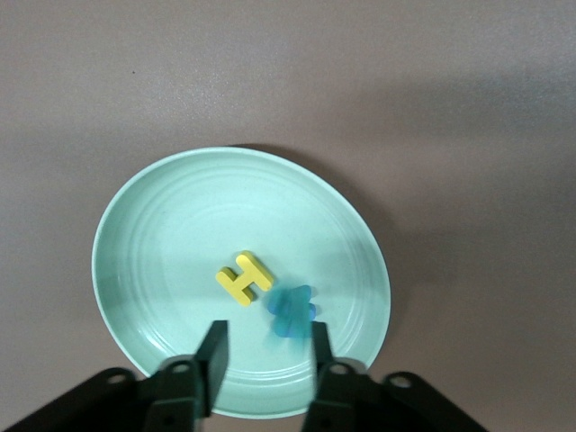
does the pale green plate located at (144, 233) sit further than 0.41 meters away from the lens Answer: No.
what is distance of pixel (49, 275) to the camera
Round it. Reply in plain English. Answer: Approximately 0.27 meters.
Could you work out the distance between pixel (201, 229) and the pale green plate located at (144, 233)? Round it. Reply in plain English. Answer: Close to 0.04 meters.
What depth does the camera see the blurred blue letter located at (293, 310) at? Round it. Reply in plain English. Answer: The camera is 0.24 meters from the blurred blue letter located at (293, 310).
Estimate the true distance between the blurred blue letter located at (293, 310) and pixel (49, 275). Round it. Reply in plain English. Answer: approx 0.20 meters
How much distance separates the camera from pixel (346, 47)? Round it. Reply in plain English. Answer: About 0.20 meters from the camera.
